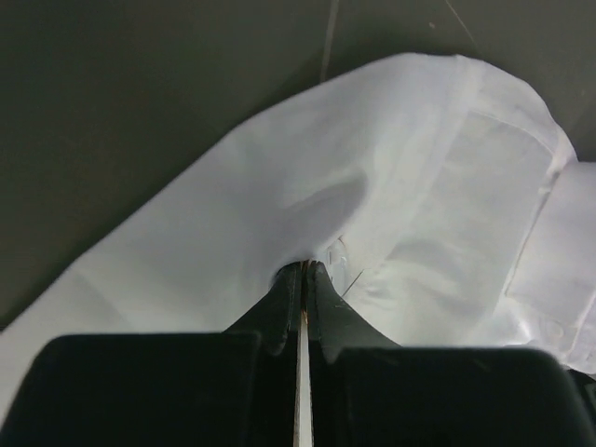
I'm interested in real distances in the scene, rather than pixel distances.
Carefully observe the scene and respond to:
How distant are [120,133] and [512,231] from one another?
21.5 cm

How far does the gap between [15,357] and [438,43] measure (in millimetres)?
199

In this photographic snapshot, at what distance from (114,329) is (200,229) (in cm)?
4.9

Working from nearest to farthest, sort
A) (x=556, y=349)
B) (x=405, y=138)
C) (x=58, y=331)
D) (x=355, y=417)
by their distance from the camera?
1. (x=355, y=417)
2. (x=58, y=331)
3. (x=405, y=138)
4. (x=556, y=349)

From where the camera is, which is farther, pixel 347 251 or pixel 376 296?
pixel 376 296

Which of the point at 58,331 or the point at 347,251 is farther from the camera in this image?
the point at 347,251

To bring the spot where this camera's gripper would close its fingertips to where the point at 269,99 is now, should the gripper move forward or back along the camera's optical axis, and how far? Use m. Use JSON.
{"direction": "back", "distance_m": 0.021}

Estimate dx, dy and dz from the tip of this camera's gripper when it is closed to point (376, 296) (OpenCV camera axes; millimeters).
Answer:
(38, 19, 42)

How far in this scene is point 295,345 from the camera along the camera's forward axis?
75mm

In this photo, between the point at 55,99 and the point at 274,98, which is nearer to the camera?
the point at 55,99

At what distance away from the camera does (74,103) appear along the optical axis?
0.10 metres

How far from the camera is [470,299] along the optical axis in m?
0.22

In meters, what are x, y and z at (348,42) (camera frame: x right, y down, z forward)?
(0.017, -0.067, 0.134)

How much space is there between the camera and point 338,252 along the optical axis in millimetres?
162

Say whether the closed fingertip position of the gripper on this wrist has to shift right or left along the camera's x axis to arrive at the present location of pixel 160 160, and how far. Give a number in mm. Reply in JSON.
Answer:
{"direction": "left", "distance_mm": 48}

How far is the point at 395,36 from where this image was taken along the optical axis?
0.14m

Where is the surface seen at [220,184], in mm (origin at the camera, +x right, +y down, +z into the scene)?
(-30, -14, 132)

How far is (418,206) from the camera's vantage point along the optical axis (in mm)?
183

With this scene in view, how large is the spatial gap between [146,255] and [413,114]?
4.74 inches

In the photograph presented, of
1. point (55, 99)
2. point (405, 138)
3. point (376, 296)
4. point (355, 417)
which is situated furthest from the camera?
point (376, 296)

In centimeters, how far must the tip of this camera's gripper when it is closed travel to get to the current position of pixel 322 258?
1.0

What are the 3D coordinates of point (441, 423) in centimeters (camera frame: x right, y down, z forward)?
(1.1, 1.6, 2.9)

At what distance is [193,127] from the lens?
12.0cm

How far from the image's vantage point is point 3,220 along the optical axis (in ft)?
0.34

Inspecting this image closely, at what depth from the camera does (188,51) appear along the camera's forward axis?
0.362 feet

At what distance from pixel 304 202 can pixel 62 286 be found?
9.0 cm

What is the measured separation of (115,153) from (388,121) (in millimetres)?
102
